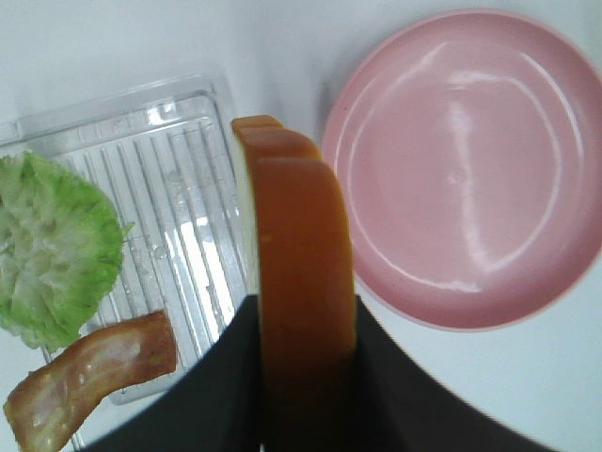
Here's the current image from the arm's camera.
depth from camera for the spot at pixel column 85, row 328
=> The spot at pixel column 85, row 328 sits about 31.7 cm away.
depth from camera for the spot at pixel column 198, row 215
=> The spot at pixel column 198, row 215 sits about 31.9 cm away.
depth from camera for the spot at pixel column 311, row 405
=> The spot at pixel column 311, row 405 sits about 8.5 cm away.
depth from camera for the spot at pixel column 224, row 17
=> The spot at pixel column 224, row 17 sits about 31.2 cm away.
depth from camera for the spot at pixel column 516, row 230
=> The spot at pixel column 516, row 230 sits about 33.7 cm away.
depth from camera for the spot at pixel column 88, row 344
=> The spot at pixel column 88, row 344 sits about 30.2 cm away.
